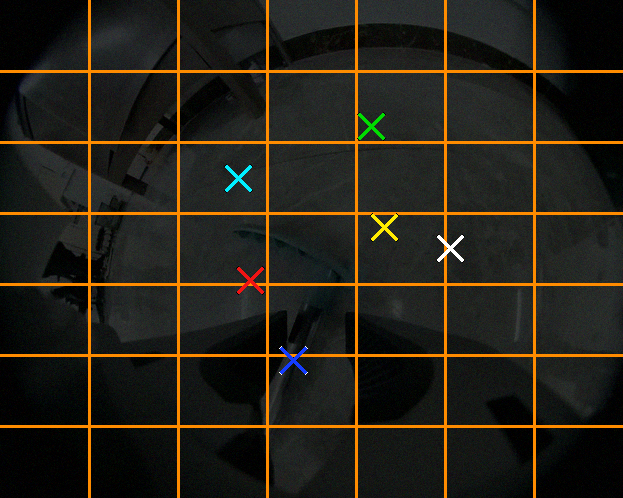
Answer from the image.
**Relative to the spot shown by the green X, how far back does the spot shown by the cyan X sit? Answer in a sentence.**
The range offset of the spot shown by the cyan X beyond the spot shown by the green X is 4.1 cm.

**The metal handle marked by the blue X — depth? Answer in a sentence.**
From the lens, the metal handle marked by the blue X is about 9.9 cm away.

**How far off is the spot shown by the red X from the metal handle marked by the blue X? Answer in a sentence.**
The vector from the metal handle marked by the blue X to the spot shown by the red X has a length of 8.7 cm.

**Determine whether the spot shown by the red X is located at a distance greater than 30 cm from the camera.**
Nope

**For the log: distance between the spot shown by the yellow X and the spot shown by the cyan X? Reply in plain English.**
Straight-line distance, the spot shown by the yellow X to the spot shown by the cyan X: 20.6 cm.

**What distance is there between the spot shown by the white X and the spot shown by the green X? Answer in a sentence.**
Measured in 3D, the distance from the spot shown by the white X to the spot shown by the green X is 16.9 cm.

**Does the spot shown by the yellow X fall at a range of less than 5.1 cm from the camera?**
Nope

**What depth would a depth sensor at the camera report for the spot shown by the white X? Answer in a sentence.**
From the look of it, the spot shown by the white X is 10.0 cm from the camera.

